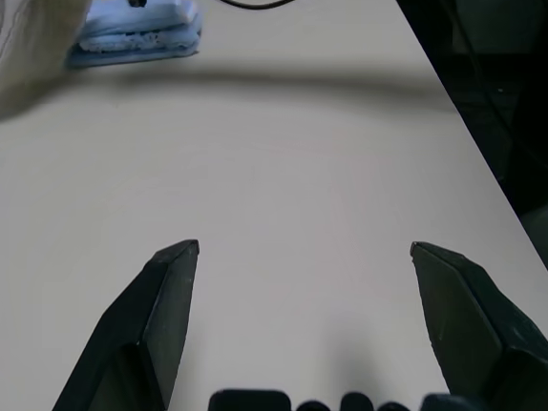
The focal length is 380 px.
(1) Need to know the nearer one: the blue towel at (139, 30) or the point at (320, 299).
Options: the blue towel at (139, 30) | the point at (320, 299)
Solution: the point at (320, 299)
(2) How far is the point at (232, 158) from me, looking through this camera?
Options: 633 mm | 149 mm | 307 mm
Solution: 307 mm
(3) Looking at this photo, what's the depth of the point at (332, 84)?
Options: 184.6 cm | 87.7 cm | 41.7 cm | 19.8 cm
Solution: 41.7 cm
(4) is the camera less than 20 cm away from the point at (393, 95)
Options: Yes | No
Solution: No
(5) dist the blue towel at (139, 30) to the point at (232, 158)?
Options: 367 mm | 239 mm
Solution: 239 mm
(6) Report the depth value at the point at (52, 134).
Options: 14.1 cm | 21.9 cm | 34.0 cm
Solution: 34.0 cm
